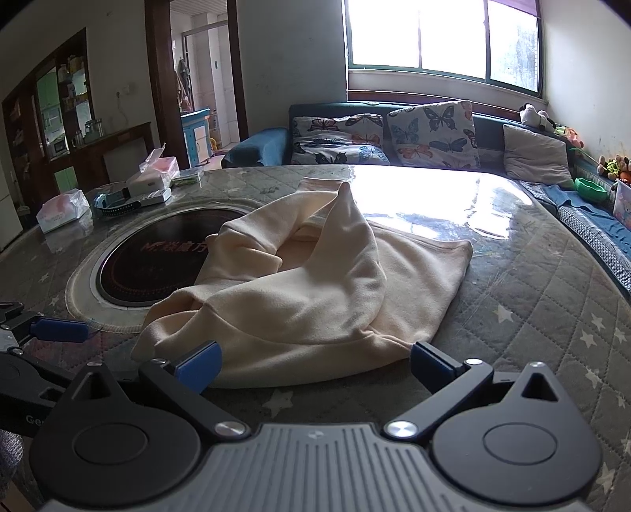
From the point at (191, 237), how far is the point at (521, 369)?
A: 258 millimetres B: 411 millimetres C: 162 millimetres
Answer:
B
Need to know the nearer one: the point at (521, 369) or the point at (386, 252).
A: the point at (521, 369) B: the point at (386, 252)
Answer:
A
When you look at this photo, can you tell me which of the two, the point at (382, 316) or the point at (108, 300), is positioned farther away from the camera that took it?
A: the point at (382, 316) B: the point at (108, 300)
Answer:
B
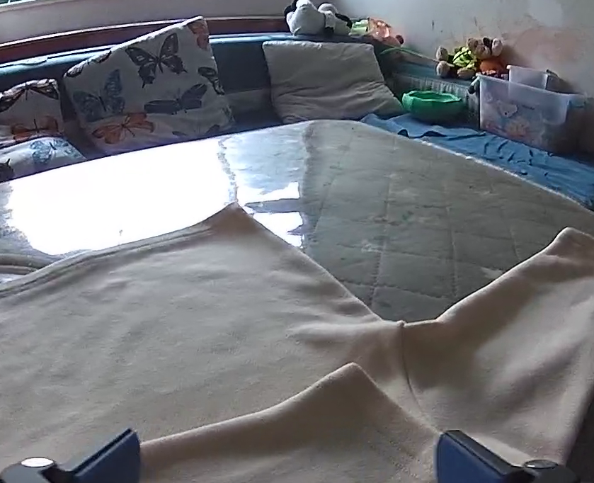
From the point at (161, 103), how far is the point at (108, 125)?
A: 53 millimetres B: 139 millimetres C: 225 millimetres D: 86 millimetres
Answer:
C
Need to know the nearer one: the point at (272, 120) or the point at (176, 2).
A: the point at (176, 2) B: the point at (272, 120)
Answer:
B
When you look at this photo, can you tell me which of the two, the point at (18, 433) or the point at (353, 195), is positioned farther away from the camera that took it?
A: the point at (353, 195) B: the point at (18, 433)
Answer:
A
